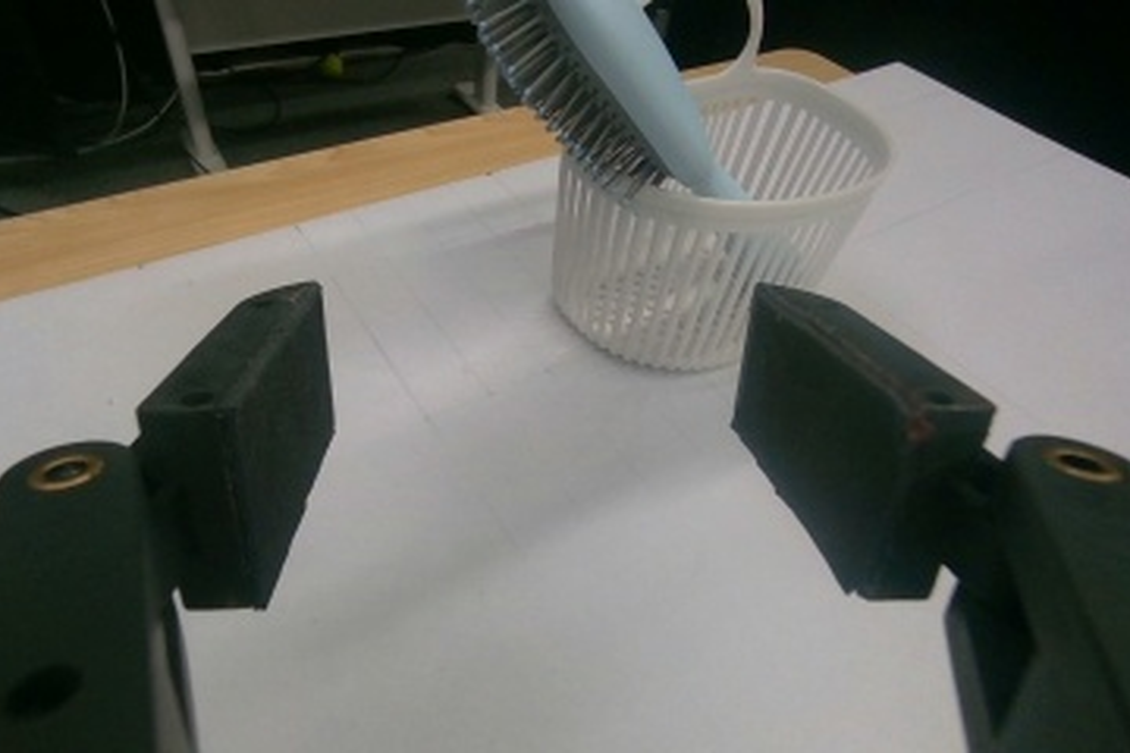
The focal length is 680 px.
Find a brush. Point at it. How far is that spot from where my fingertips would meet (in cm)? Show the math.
Where the fingertips would meet: at (533, 347), depth ≈ 10.8 cm
Brush: at (588, 70), depth ≈ 20.1 cm
Forward = object depth − fingertip depth = 20.1 − 10.8 = 9.3 cm
Right of the fingertips ≈ 2.1 cm
Down from the fingertips ≈ -8.6 cm
Distance = √(forward² + right² + down²) = √(9.3² + 2.1² + (-8.6)²) = 12.8 cm
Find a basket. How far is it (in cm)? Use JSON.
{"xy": [667, 255], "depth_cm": 25.9}
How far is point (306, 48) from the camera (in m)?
1.867
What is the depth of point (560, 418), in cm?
28.8
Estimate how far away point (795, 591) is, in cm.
24.3
